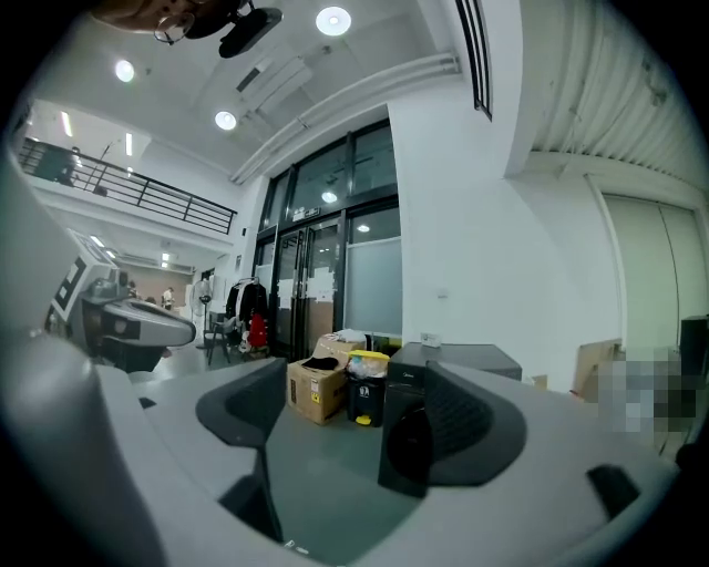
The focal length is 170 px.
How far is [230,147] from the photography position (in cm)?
357.4

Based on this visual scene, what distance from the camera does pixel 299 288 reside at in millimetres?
2972

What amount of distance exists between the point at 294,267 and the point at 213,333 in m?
2.041

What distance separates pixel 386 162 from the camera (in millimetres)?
2566

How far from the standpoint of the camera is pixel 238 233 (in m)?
4.479

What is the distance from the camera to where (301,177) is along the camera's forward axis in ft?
12.740

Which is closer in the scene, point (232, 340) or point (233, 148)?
point (232, 340)

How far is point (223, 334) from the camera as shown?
246.5 centimetres

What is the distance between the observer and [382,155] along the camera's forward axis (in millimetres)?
2637

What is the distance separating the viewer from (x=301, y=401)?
1368mm

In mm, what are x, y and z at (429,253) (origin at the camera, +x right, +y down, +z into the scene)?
(739, -301, 1573)

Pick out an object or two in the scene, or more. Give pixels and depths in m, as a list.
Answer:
- yellow-lidded bin (367, 393): 1.286 m

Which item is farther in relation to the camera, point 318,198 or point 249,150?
point 249,150

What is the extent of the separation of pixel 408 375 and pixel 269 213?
5223 mm

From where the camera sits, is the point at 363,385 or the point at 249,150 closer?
the point at 363,385

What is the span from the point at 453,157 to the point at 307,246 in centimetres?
267.8

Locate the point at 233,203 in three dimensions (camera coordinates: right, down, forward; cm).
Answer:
(-436.7, -286.0, 484.3)

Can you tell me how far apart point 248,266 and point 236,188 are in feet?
11.502
